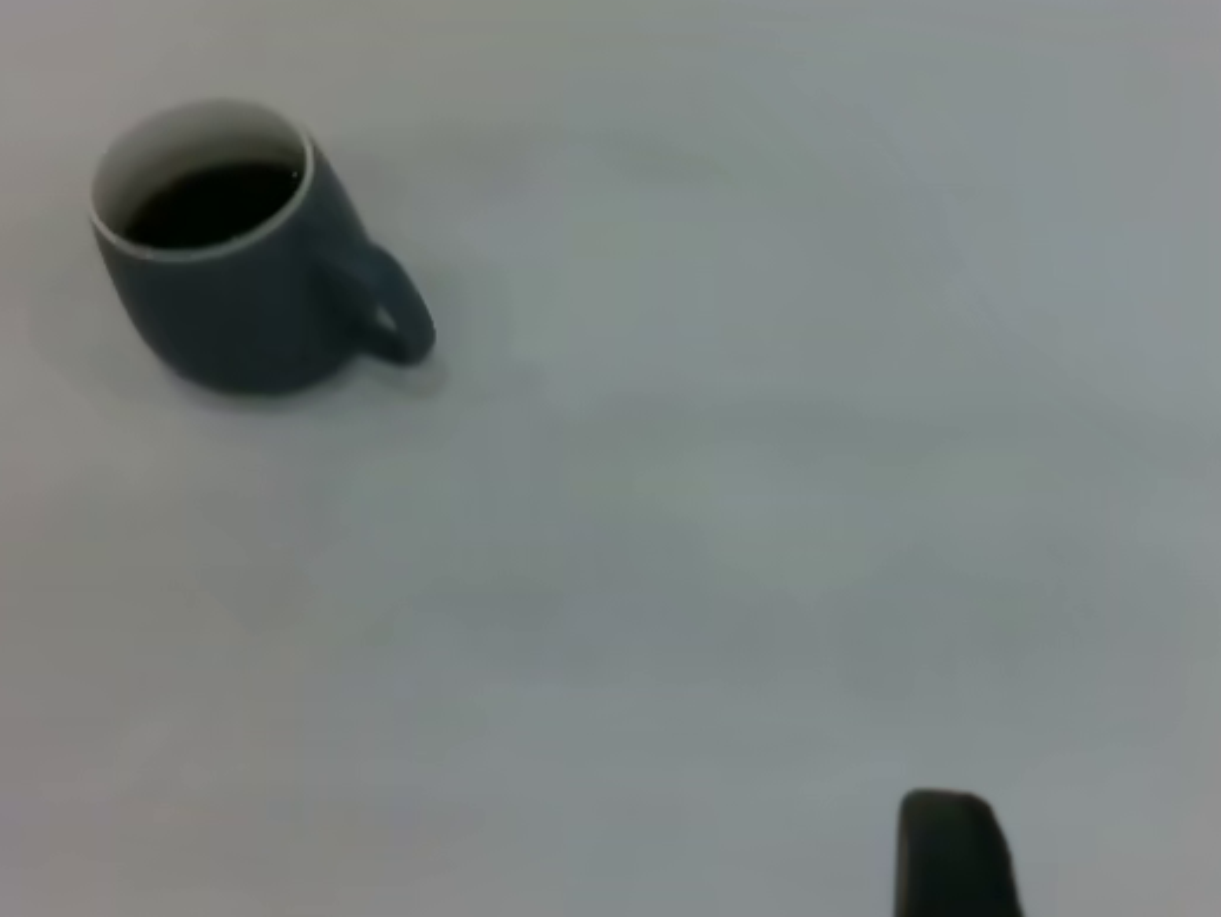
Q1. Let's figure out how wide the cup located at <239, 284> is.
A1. roughly 9.3 centimetres

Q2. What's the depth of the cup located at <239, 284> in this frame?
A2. Estimated at 51.1 centimetres.

